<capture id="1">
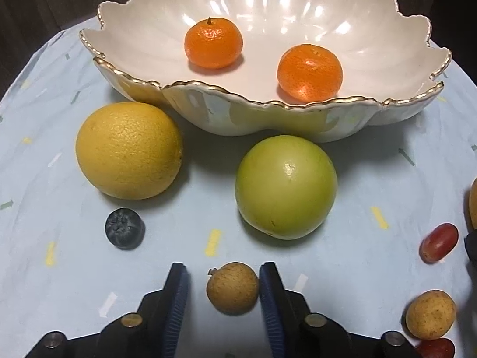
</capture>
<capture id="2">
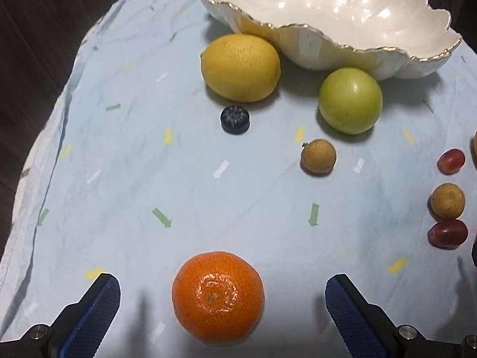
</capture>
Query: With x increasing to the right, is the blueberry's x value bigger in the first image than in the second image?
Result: No.
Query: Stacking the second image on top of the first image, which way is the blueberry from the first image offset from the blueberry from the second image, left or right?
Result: Left.
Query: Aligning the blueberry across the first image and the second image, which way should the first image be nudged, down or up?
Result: Up.
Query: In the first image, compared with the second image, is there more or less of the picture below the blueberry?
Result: Less.
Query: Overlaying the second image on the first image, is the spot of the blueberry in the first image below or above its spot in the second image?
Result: Below.
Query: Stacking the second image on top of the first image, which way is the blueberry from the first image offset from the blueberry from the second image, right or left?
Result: Left.
